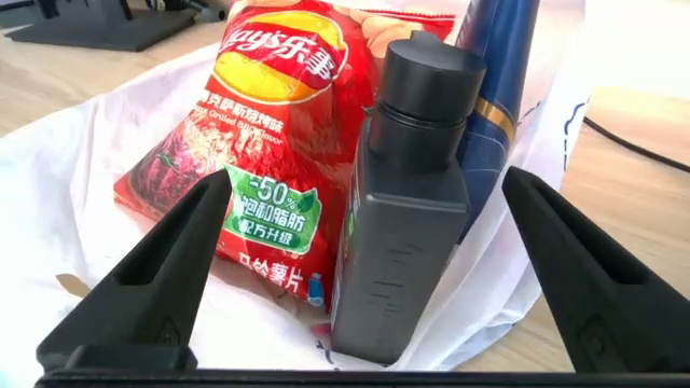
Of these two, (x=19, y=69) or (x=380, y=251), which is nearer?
(x=380, y=251)

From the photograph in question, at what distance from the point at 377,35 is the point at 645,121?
33.9cm

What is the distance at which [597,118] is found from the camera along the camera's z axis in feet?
1.222

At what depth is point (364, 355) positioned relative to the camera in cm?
15.3

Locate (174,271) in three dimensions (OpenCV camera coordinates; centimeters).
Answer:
(-3.8, 1.7, 7.9)

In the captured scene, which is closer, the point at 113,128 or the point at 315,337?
the point at 315,337

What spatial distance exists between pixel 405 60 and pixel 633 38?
18.25 inches

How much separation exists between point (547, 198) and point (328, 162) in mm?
118

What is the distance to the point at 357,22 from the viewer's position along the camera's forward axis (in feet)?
0.686

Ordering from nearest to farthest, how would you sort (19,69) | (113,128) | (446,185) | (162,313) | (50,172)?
(162,313), (446,185), (50,172), (113,128), (19,69)

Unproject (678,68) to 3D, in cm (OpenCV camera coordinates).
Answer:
(38.1, -14.5, 39.6)

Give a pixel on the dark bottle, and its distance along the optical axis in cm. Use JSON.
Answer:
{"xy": [404, 205], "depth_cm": 10.2}

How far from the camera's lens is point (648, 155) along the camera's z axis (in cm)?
31.6

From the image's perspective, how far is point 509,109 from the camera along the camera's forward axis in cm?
13.4

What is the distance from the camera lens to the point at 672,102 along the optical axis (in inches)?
15.82

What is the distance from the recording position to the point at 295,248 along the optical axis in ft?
0.588

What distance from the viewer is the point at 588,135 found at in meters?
0.345

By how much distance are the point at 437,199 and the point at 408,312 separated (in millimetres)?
51
